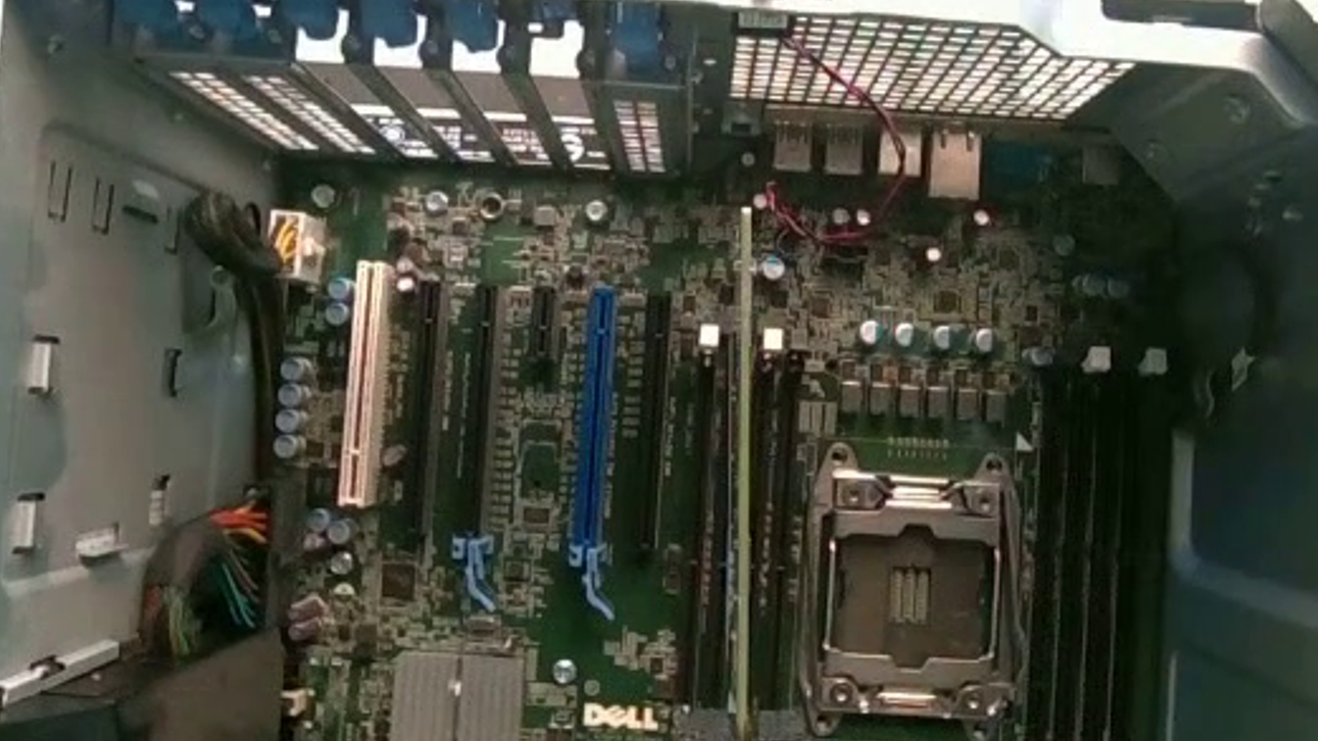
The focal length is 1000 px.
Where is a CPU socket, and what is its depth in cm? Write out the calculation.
Location: (906, 630)
Edges: (903, 717), (919, 477)
Size in pixels = √((919 − 903)² + (717 − 477)²) = 241 px
Physical size ≈ 8.5 cm
Distance from the camera = focal length × physical size / size in pixels = 1000 × 8.5 / 241 = 35.3 cm
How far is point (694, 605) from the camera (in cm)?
35.0
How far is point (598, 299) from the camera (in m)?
0.353
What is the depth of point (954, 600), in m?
0.356
